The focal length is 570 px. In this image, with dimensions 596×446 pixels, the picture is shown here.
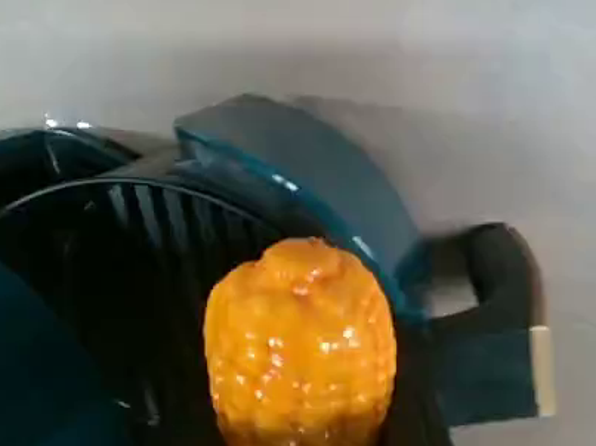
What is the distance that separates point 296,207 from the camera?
206mm

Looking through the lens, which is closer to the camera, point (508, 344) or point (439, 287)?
point (508, 344)

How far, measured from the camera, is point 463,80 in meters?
0.28

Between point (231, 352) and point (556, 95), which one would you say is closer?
point (231, 352)

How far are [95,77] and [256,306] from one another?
0.25m

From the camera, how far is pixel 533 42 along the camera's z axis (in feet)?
0.87

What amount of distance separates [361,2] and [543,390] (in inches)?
7.67

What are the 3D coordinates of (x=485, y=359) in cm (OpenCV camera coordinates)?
(6.2, 4.5, 18.4)

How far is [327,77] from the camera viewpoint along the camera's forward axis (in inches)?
11.45

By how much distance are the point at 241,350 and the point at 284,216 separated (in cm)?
9.5

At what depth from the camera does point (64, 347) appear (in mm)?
199

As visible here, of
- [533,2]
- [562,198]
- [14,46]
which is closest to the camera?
[533,2]

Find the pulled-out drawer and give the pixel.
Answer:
(130, 232)

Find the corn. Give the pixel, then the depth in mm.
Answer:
[300,386], 113 mm

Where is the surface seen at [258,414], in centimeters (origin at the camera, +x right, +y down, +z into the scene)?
(-0.8, 3.9, 11.6)

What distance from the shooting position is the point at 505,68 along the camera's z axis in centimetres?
27.0

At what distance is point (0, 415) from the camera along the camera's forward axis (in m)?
0.17

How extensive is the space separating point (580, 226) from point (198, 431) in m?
0.24

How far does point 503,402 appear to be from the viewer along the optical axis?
18.6cm
